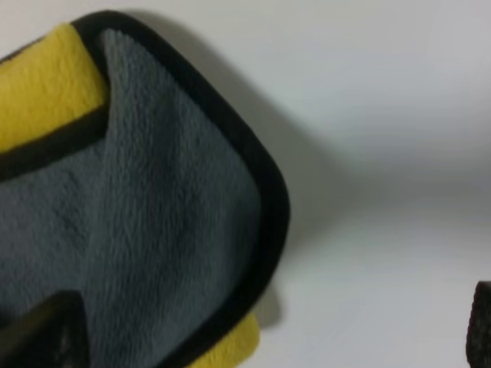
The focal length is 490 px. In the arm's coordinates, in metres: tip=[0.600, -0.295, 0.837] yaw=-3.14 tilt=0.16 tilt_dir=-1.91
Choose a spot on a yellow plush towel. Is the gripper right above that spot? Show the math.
Yellow plush towel: at (53, 85)
Spot straight below the gripper: (258, 226)
Gap right in the image ≈ -0.073 m
Gap up in the image ≈ 0.055 m
Image right, in the arm's axes = (cos(yaw), sin(yaw)) = (cos(-3.14), sin(-3.14)) = (-1.000, -0.002)
Image up, in the arm's axes = (-sin(yaw), cos(yaw)) = (0.002, -1.000)
Move = gap right × image right + gap up × image up = -0.073 × (-1.000, -0.002) + 0.055 × (0.002, -1.000) = (0.073, -0.055) m
Goal = tip + move = (0.600, -0.295) + (0.073, -0.055) = (0.673, -0.350) m
Distance to move = √(0.073² + (-0.055)²) = 0.091 m
Lined up (within 0.02 m)? 0.091 ≥ 0.02, so no
